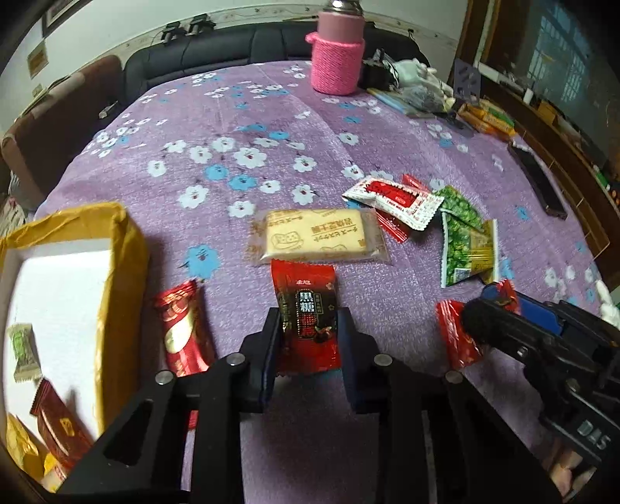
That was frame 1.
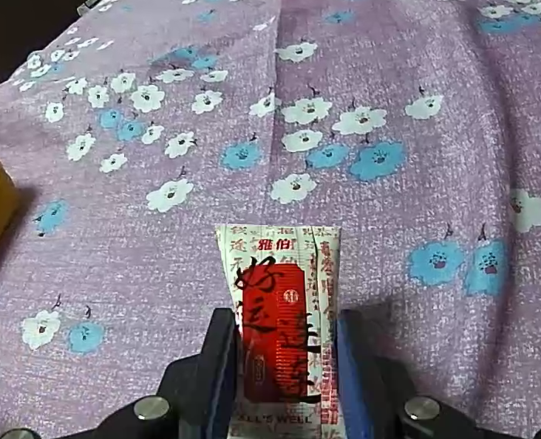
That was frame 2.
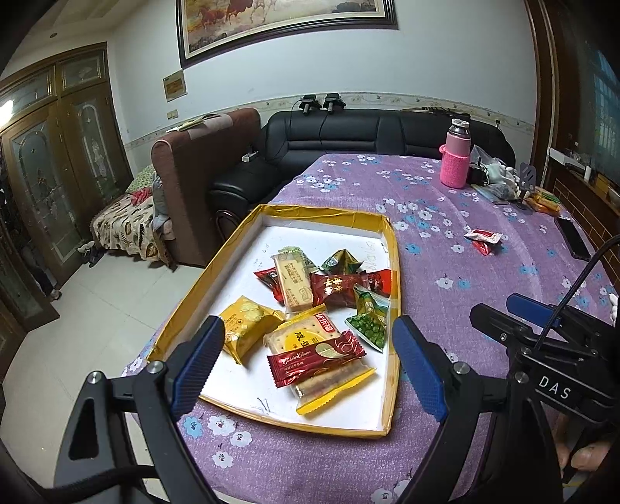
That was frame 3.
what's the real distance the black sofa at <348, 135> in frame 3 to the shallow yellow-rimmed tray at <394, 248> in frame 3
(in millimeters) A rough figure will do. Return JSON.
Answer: {"estimate_mm": 1341}
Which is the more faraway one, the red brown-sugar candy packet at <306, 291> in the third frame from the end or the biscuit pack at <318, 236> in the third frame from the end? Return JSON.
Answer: {"estimate": "biscuit pack"}
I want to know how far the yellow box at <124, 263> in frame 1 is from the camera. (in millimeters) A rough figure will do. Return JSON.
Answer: {"estimate_mm": 105}
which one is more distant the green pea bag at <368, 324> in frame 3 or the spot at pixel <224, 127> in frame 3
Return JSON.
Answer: {"estimate": "spot at pixel <224, 127> in frame 3"}
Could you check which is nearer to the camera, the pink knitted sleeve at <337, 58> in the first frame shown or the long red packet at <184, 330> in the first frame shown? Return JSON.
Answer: {"estimate": "long red packet"}
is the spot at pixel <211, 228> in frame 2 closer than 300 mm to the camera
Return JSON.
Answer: {"estimate": true}
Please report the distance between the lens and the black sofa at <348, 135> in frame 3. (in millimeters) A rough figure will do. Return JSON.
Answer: {"estimate_mm": 1384}
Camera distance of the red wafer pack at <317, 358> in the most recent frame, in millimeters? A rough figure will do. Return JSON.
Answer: {"estimate_mm": 193}
